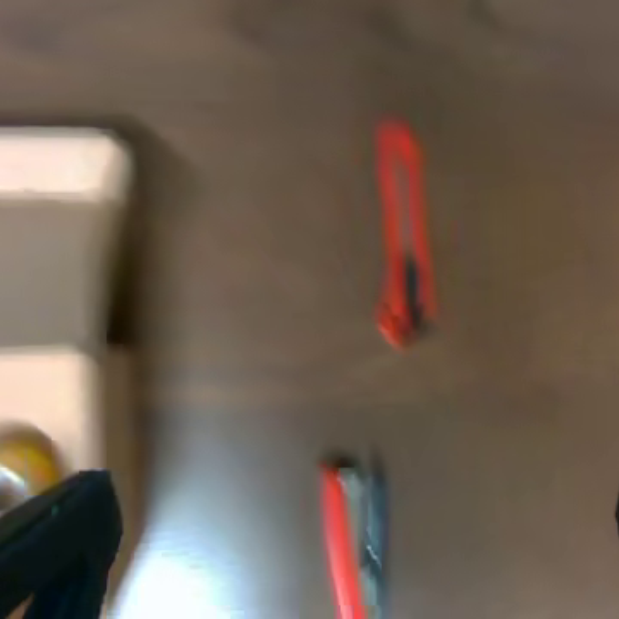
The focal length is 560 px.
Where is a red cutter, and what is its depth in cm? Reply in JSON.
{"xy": [406, 310], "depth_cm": 38.9}
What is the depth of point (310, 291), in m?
0.379
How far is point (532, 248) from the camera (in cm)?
40.8
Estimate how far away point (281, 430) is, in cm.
37.2
